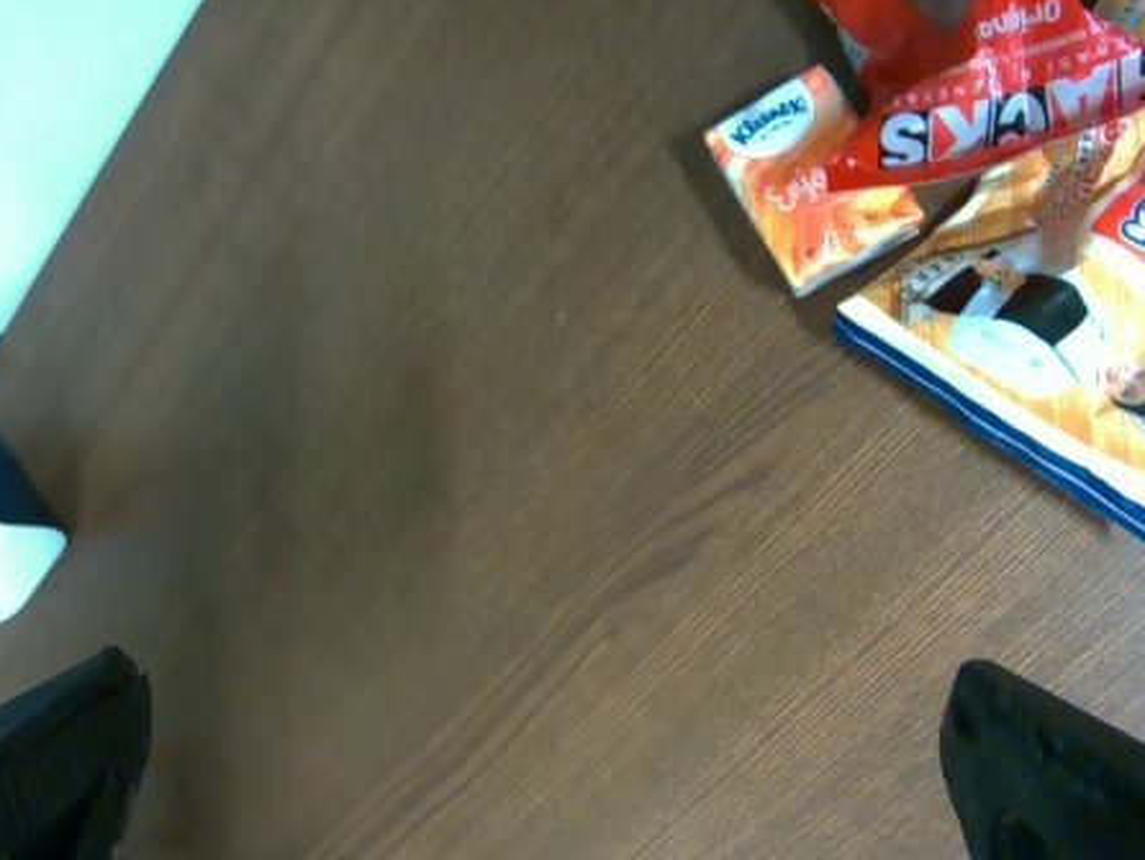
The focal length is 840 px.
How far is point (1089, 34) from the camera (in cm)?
25.2
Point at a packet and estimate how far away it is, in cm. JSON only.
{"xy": [825, 229], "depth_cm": 31.3}
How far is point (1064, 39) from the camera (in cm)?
25.4
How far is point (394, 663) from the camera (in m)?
0.41
